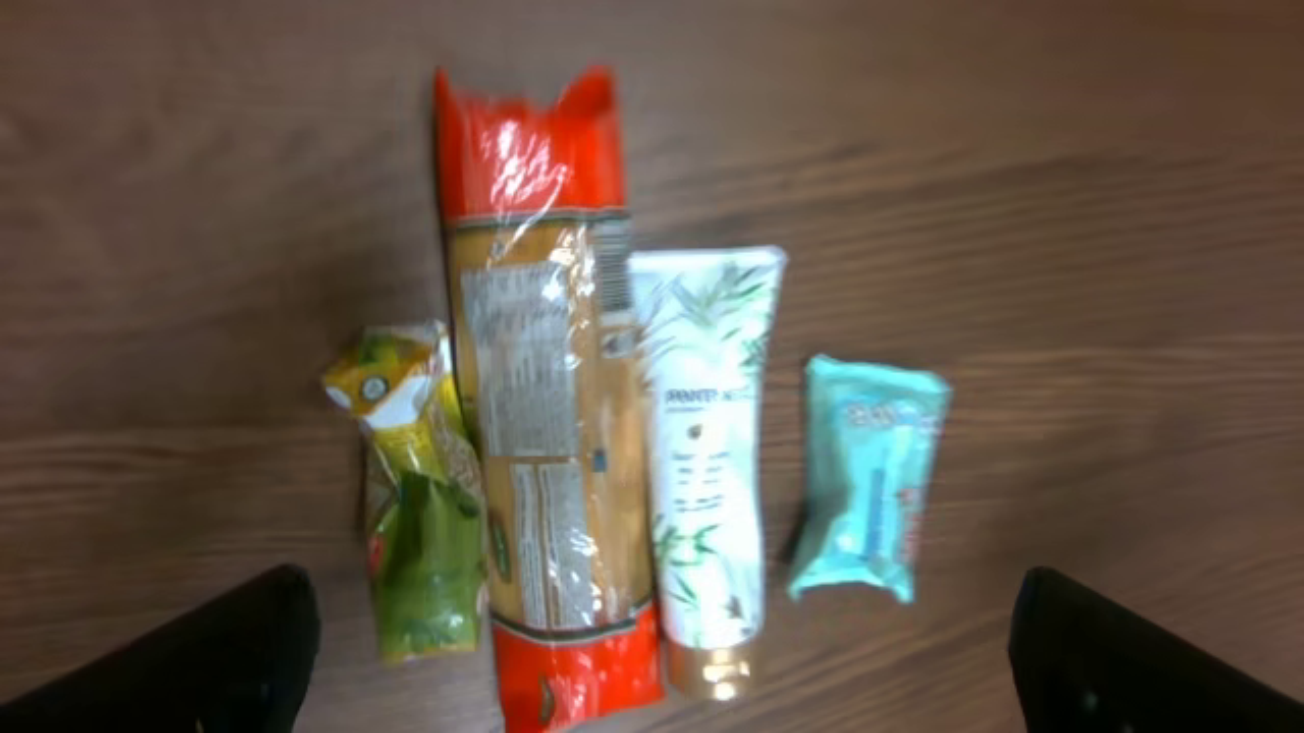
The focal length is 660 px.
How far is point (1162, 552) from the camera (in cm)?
45.6
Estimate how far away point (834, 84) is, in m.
0.347
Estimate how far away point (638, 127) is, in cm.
32.0
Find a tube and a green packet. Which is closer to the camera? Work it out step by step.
Tube: pixel (703, 288), depth ≈ 31.0 cm
Green packet: pixel (877, 406), depth ≈ 34.8 cm
Compare the depths: 31.0 < 34.8
Answer: tube
